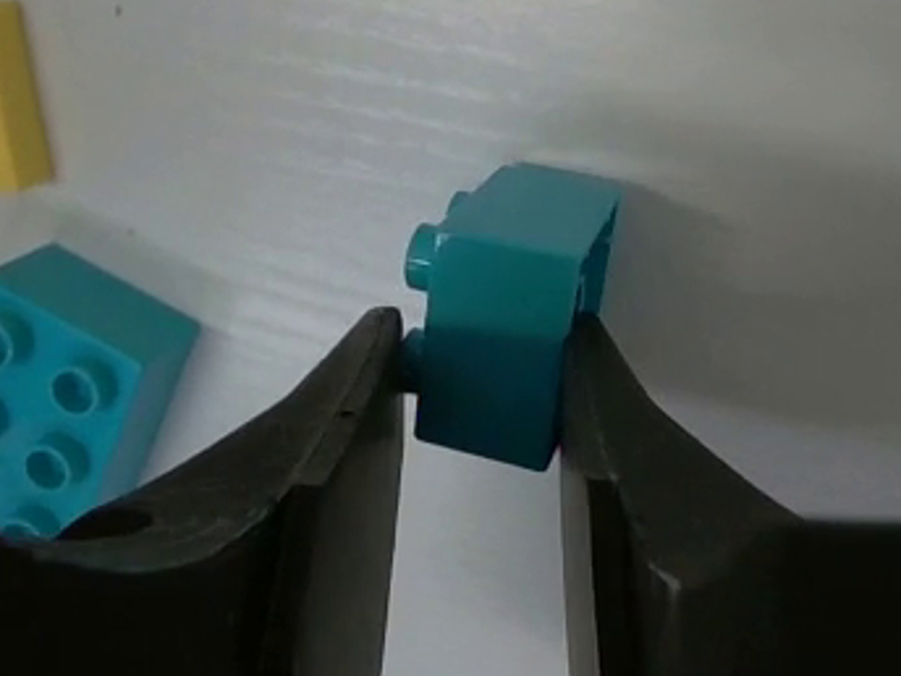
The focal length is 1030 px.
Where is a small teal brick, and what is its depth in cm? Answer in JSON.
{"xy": [514, 297], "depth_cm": 13.2}
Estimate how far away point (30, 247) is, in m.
0.18
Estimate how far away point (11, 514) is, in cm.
17.4
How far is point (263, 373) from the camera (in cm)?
18.0
